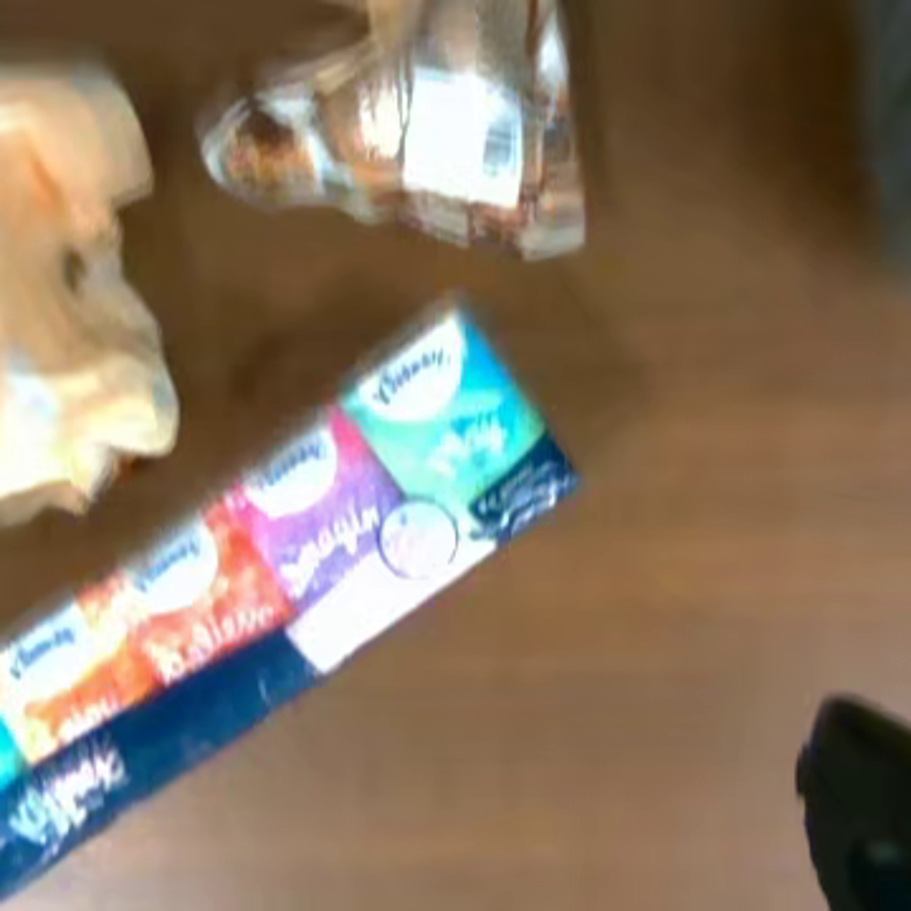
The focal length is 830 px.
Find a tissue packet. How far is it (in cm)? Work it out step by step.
Pixel: (160, 661)
Edges: (160, 542), (280, 702)
Apparent size = sqrt((280 - 160)^2 + (702 - 542)^2) = 200 px
Actual size ≈ 7.0 cm
Distance from the camera = focal length * actual size / apparent size = 830 * 7.0 / 200 = 29.1 cm
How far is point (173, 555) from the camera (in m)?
0.289
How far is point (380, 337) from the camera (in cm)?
34.6
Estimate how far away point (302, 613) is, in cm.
27.8
